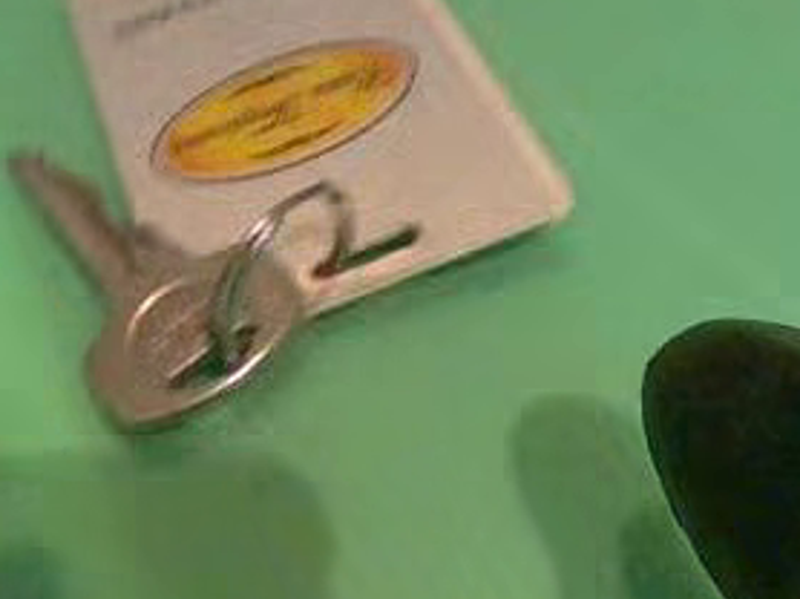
If the silver key at (159, 367) slid sideways at a constant speed, which way, right or left, would get it out of the photo sooner?
A. right B. left
Answer: B
For someone being photographed and looking back at this camera, is the white card at (274, 50) on their right or left?
A. left B. right
Answer: B
